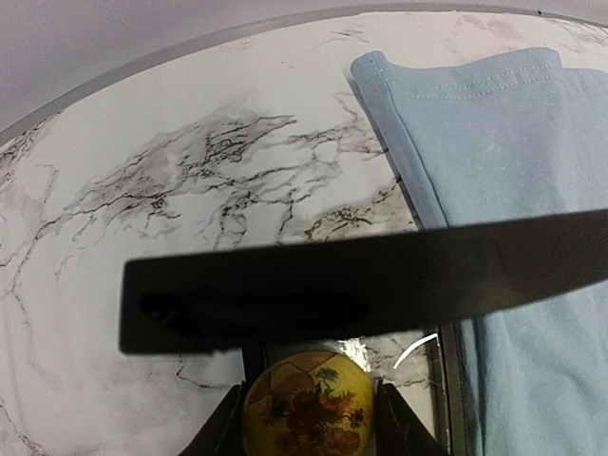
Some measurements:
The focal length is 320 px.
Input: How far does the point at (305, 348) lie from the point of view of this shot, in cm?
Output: 10.1 centimeters
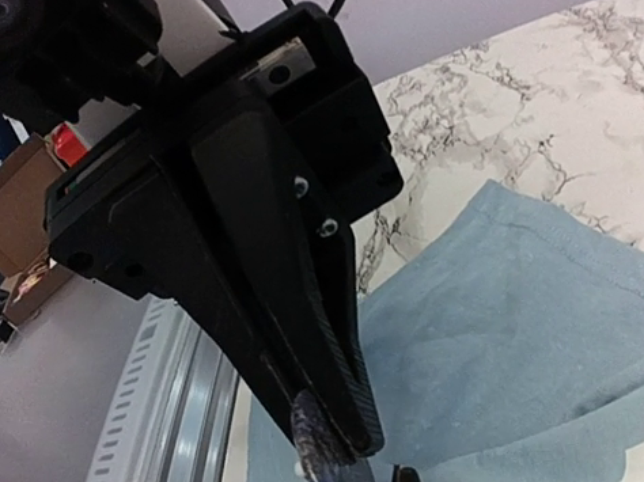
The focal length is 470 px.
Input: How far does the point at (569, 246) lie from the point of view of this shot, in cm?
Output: 20.2 centimeters
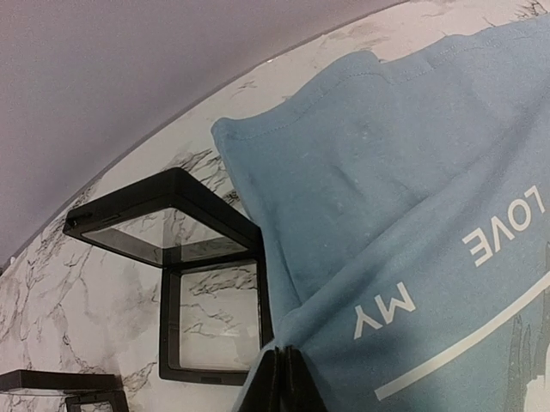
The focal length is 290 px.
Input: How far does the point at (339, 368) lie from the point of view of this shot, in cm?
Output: 10.9 centimeters
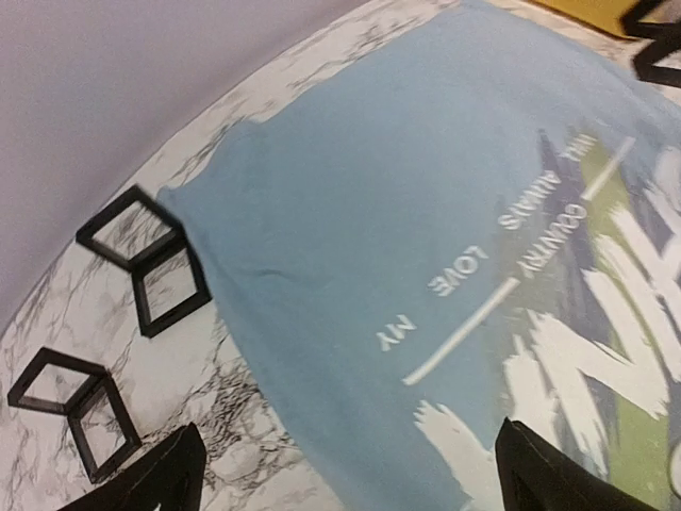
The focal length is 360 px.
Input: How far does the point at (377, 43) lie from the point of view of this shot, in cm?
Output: 36.2 centimeters
